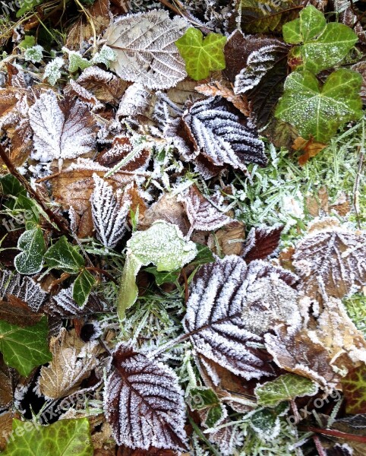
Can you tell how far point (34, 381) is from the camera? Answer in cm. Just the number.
48.0

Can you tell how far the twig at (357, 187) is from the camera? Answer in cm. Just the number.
49.2

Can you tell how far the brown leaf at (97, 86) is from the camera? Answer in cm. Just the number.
52.8

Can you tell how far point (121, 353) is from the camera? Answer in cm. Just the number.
47.1

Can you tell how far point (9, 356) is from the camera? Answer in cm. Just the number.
45.9

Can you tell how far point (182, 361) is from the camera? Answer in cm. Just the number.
47.3

